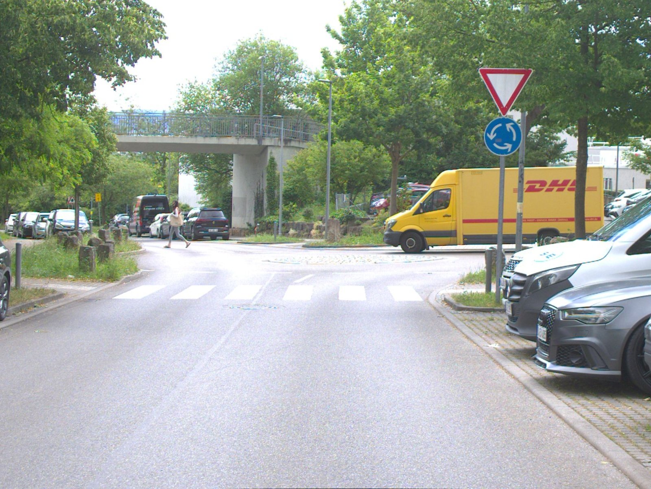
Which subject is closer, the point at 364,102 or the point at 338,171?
the point at 364,102

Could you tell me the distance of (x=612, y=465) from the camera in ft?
28.0

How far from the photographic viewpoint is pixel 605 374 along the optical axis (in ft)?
37.1

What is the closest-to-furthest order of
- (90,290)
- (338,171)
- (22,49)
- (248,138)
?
(22,49) → (90,290) → (338,171) → (248,138)

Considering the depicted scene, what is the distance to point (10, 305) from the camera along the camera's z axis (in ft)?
62.0

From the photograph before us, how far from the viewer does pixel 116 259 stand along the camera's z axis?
3135 centimetres

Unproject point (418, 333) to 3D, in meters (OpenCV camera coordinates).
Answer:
(1.21, 1.15, 18.14)

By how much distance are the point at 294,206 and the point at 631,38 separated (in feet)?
163

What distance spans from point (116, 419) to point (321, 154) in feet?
205

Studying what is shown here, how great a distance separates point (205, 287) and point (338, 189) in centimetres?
4322

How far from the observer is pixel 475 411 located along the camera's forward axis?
11.1 m

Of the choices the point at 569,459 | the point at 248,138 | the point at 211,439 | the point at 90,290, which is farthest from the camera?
the point at 248,138

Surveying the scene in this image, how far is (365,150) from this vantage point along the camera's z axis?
221 ft

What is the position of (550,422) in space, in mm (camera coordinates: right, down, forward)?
(1674, 1316, 10383)

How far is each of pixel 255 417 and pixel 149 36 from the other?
1150cm

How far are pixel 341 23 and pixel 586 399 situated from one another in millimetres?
68053

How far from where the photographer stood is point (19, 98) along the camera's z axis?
20.4m

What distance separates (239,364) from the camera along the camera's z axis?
47.4 ft

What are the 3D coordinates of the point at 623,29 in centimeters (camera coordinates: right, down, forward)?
(472, -338, 2204)

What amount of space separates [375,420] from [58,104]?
13.4 m

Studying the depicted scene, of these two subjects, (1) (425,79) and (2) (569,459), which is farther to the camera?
(1) (425,79)

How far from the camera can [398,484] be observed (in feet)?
26.5

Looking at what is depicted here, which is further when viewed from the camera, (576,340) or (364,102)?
(364,102)
